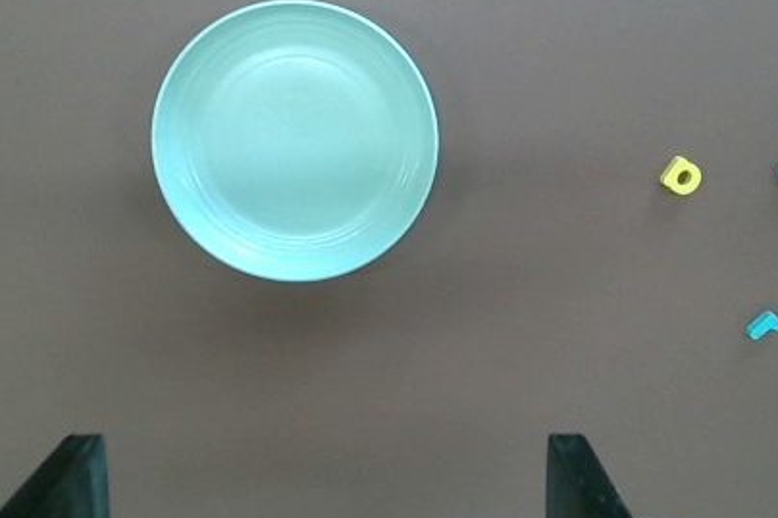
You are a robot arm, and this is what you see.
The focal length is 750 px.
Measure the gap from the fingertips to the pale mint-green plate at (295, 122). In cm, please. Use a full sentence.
Right now, the pale mint-green plate at (295, 122) is 38.3 cm from the gripper tips.
